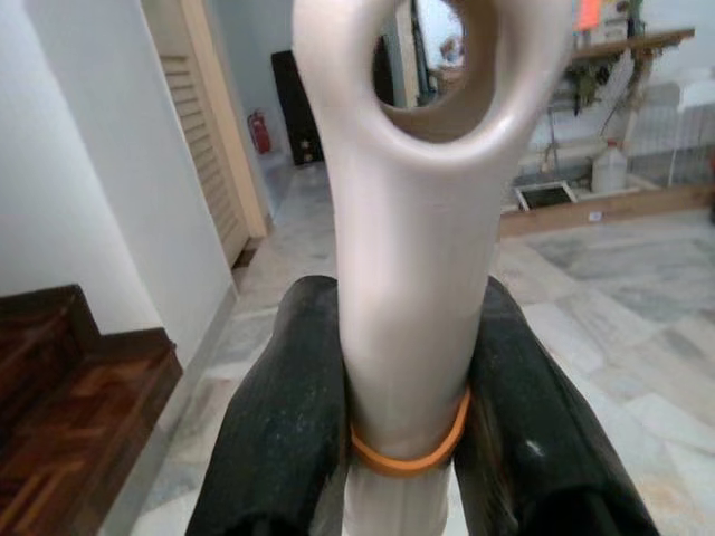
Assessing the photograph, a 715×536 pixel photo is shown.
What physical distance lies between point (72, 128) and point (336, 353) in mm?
1194

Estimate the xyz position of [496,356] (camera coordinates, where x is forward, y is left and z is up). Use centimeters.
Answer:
(6.8, -2.0, -1.4)

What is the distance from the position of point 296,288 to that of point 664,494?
1031mm

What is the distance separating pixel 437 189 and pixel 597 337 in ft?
4.350

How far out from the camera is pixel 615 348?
1163mm

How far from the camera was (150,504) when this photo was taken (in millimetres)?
1001

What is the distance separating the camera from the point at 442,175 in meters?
0.064

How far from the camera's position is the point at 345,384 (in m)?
0.068

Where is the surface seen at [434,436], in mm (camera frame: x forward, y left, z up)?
(70, -11, -26)

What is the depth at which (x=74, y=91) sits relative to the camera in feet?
3.326

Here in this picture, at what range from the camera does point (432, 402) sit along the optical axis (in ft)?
0.219

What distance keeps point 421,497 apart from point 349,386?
2.9cm

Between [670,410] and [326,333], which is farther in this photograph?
[670,410]

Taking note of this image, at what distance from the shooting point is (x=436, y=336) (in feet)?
0.198

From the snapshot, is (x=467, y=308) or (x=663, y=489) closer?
(x=467, y=308)

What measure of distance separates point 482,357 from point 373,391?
17mm

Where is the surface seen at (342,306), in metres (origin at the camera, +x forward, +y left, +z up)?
(0.063, 0.003, -0.006)

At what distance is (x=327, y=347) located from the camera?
6.7cm

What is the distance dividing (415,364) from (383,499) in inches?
1.30

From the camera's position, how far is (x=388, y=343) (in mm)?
61
